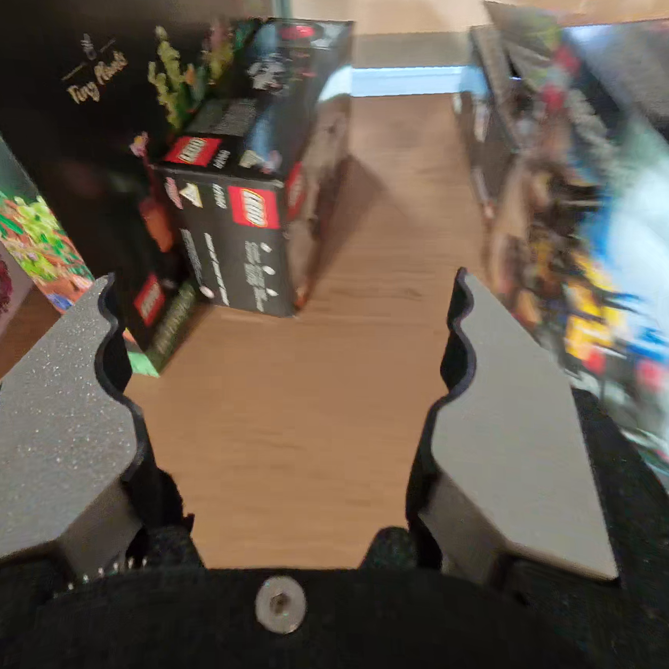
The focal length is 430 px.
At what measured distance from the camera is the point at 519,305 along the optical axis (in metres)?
0.329

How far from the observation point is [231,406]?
32.3cm

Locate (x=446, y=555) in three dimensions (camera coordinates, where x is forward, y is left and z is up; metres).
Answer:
(0.077, -0.018, -0.036)

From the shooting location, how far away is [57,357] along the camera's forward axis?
8.5 cm

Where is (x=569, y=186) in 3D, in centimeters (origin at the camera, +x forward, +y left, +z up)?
(25.8, -13.0, 8.6)

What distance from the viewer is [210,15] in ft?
0.990

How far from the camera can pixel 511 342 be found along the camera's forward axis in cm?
10.3

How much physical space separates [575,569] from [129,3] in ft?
0.997

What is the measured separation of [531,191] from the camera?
306mm

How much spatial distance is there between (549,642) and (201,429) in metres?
0.290

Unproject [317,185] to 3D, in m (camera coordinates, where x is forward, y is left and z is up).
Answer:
(0.352, 0.017, 0.126)

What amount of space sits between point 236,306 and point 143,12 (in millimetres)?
215

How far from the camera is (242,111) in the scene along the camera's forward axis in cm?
30.0

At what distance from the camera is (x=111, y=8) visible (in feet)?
0.672

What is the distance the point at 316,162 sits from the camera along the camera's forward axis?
333mm
